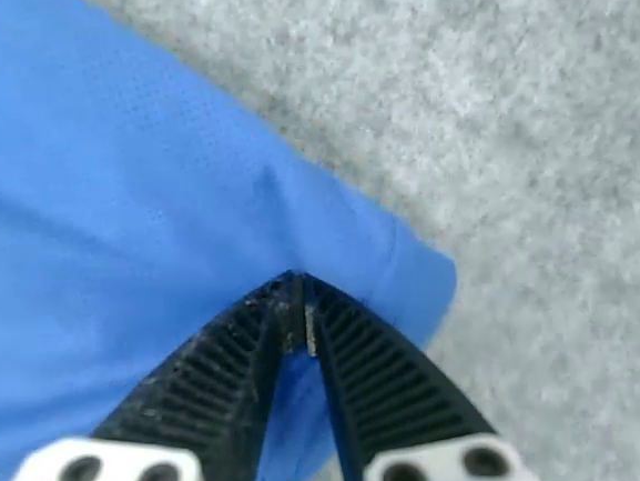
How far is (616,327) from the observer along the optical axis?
14.7 centimetres

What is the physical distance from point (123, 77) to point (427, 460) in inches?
3.72

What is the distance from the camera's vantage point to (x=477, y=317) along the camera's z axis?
0.137 meters

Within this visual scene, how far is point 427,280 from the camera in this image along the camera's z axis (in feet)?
0.429

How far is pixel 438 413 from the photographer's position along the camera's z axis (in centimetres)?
8.8

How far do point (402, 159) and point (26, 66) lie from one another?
0.084 meters

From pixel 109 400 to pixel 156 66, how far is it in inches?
3.24

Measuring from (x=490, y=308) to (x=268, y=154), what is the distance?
7.3 cm

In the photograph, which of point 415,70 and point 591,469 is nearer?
point 415,70

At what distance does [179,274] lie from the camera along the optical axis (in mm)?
122

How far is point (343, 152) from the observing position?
119mm

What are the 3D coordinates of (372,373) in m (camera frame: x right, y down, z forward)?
(0.010, 0.026, 0.098)

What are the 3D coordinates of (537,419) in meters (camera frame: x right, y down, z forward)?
(0.064, 0.053, 0.150)

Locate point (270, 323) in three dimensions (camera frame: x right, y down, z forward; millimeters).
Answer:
(-11, 19, 113)

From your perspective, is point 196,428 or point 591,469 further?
point 591,469

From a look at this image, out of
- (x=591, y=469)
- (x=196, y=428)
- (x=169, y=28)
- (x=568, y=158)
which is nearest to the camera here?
(x=196, y=428)

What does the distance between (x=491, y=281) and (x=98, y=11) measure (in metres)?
0.113

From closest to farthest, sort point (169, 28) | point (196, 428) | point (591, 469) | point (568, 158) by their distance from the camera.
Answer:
1. point (196, 428)
2. point (169, 28)
3. point (568, 158)
4. point (591, 469)

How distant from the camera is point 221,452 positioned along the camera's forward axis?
82 millimetres

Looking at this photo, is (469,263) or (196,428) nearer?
(196,428)

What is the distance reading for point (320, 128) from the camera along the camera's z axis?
11.7 cm

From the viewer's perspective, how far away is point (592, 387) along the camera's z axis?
151 mm

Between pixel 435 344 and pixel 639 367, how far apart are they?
6.7cm
